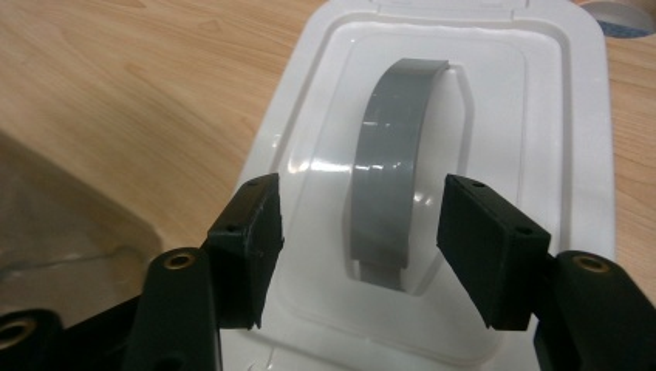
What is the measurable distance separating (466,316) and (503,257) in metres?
0.079

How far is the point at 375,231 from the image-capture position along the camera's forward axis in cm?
13.2

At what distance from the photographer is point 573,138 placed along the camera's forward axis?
156mm

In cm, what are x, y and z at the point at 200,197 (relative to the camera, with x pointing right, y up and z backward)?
(-7.2, -0.7, -19.1)

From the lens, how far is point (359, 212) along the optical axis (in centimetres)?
13.3

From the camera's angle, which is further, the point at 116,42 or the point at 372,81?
the point at 116,42

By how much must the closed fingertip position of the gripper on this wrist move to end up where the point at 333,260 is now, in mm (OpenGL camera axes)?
(-6, -30, -50)

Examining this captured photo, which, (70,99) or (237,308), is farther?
(70,99)

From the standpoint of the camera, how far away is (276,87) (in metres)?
0.214

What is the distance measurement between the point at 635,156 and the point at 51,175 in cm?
33.1

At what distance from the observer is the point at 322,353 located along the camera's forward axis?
0.146m

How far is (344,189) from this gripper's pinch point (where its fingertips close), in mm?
65

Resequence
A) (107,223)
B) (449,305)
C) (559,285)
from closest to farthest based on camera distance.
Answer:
(559,285) → (449,305) → (107,223)

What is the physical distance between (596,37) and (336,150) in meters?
0.147

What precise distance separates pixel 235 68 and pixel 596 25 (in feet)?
0.690

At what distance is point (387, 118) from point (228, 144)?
0.108 m

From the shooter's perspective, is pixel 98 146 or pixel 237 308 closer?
pixel 237 308

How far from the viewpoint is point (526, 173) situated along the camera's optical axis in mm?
155

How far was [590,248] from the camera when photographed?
136mm

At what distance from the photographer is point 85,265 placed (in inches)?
7.35

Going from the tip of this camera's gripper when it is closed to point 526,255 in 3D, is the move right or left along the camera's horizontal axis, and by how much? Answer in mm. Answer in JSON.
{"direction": "right", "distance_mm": 32}

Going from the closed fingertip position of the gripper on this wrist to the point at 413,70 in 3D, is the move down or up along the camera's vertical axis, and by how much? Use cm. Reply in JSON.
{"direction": "up", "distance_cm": 5.8}

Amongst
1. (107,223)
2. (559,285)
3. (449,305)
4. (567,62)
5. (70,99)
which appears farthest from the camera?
(70,99)

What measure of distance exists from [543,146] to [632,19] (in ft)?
0.351

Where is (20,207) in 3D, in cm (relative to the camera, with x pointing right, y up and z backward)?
(-19.5, -1.5, -21.2)

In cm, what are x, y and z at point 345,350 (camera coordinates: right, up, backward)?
(0.8, -7.2, -14.5)

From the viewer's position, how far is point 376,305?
0.151 metres
